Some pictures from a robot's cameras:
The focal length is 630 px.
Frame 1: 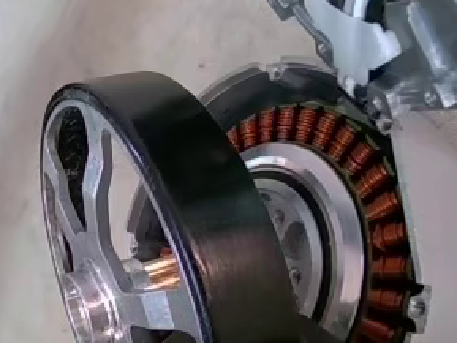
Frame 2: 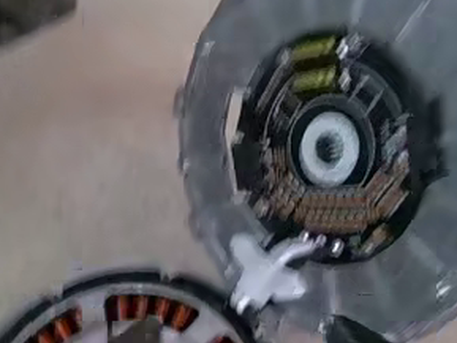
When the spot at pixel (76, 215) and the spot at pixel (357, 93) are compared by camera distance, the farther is the spot at pixel (76, 215).
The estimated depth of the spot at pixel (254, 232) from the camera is 0.159 m.
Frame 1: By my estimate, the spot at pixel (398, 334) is 0.116 m from the camera.
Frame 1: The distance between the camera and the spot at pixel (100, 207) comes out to 0.127 m.
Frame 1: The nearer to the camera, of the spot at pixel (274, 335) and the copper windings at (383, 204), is the spot at pixel (274, 335).
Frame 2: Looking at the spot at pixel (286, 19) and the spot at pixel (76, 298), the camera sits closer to the spot at pixel (286, 19).
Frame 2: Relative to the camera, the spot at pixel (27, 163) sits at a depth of 0.261 m.
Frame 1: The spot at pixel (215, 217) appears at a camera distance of 0.084 m.
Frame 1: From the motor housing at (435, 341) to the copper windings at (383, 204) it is 0.028 m.
